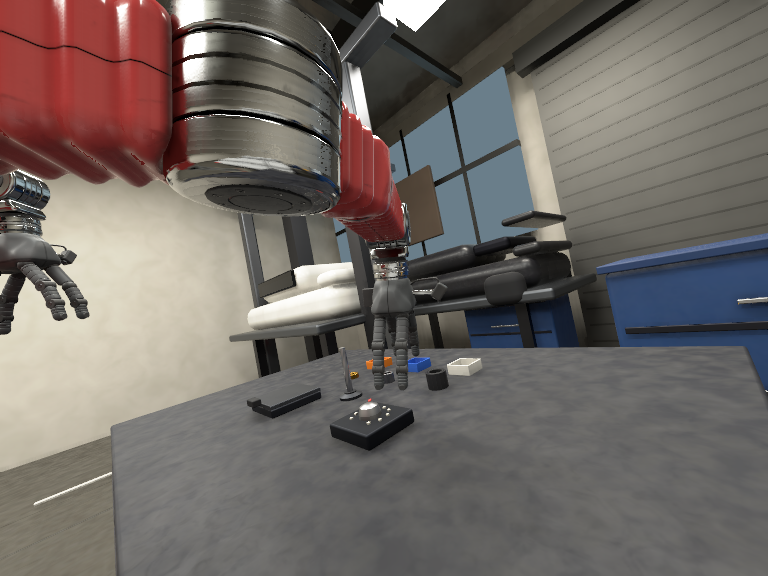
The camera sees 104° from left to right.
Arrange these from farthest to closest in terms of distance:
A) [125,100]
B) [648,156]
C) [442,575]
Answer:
[648,156]
[442,575]
[125,100]

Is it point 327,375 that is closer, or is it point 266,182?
point 266,182

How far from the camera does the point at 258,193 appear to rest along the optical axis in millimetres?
166

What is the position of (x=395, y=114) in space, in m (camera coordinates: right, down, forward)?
(0.211, -3.190, 5.541)

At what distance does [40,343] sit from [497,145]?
6.411 m

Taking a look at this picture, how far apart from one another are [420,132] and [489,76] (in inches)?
48.82

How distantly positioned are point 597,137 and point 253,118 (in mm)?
4203

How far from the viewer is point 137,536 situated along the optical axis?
0.436m

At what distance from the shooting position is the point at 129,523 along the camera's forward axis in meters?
0.472

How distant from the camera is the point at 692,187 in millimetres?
2791

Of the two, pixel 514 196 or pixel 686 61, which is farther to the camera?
pixel 514 196

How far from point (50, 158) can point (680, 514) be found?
0.562 meters

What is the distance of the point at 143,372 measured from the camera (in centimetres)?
442.0

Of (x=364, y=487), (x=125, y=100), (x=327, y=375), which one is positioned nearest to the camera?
(x=125, y=100)

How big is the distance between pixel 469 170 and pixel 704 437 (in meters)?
4.466

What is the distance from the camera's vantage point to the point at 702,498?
0.316 metres

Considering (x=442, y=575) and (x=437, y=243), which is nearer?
(x=442, y=575)

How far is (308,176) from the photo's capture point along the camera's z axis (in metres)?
0.155

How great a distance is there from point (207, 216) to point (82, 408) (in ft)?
10.721

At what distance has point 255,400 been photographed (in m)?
0.853

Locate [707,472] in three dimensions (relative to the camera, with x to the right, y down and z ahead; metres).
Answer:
(0.375, 0.214, 0.349)

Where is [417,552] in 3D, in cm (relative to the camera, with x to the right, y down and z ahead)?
(3.5, 27.9, 31.8)

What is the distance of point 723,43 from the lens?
256.2 centimetres
